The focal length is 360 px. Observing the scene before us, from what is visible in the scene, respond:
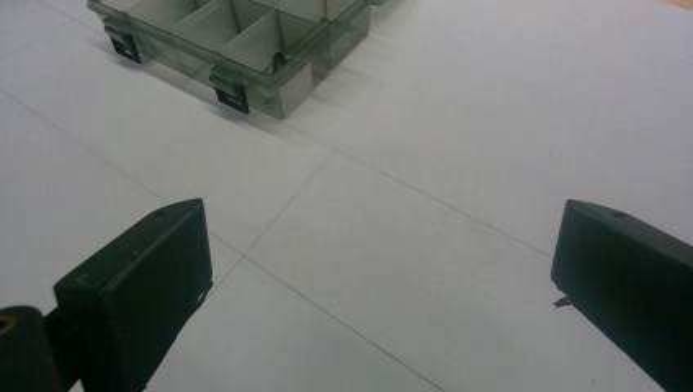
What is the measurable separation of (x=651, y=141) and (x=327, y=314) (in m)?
0.245

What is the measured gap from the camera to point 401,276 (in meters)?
0.194

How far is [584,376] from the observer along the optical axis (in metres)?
0.167

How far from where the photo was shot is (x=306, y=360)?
0.569 ft

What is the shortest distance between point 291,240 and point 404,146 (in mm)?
100

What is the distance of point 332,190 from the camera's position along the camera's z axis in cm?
22.5

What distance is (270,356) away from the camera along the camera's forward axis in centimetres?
17.4

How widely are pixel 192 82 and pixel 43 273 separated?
165 millimetres

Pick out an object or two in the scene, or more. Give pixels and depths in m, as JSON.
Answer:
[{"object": "box", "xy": [237, 41], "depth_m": 0.244}]

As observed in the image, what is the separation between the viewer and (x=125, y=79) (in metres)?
0.287

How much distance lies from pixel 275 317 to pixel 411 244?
84 millimetres

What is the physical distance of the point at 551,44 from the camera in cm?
29.7

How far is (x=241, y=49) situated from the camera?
0.251 metres

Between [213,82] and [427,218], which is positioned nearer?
[427,218]

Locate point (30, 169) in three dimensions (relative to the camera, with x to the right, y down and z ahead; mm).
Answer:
(-214, -18, 240)

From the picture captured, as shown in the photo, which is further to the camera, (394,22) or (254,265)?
(394,22)

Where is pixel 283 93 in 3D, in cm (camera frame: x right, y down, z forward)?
(-4.1, -6.7, 23.5)

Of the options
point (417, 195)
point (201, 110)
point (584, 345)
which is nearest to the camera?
point (584, 345)
